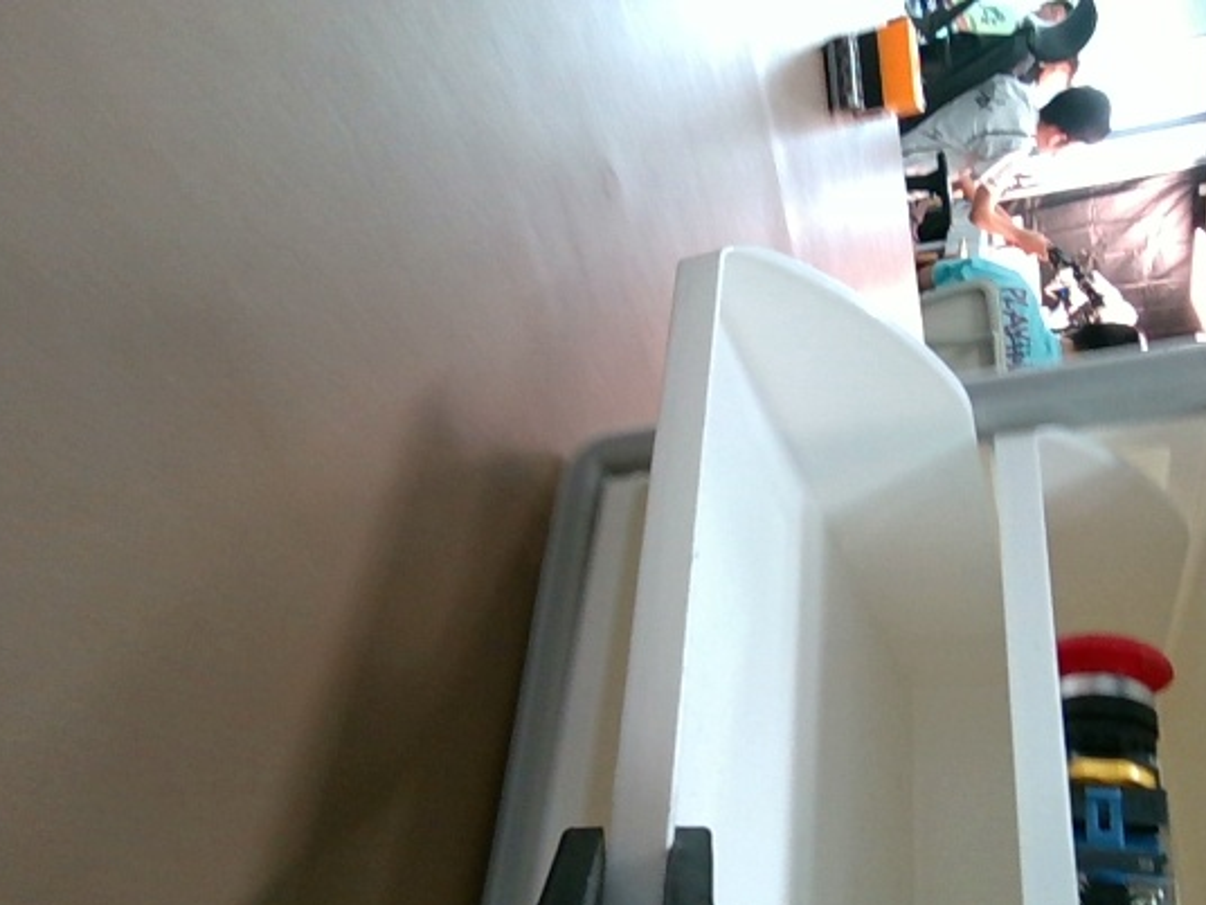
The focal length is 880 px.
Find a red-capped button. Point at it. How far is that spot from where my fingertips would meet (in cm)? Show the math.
Where the fingertips would meet: at (636, 880), depth ≈ 16.4 cm
Red-capped button: at (1085, 653), depth ≈ 23.6 cm
Forward = object depth - fingertip depth = 23.6 - 16.4 = 7.2 cm
Right of the fingertips ≈ 11.8 cm
Down from the fingertips ≈ -3.4 cm
Distance = √(forward² + right² + down²) = √(7.2² + 11.8² + (-3.4)²) = 14.2 cm
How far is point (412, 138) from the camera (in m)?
0.242
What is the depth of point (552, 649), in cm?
27.7
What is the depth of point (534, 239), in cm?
30.0
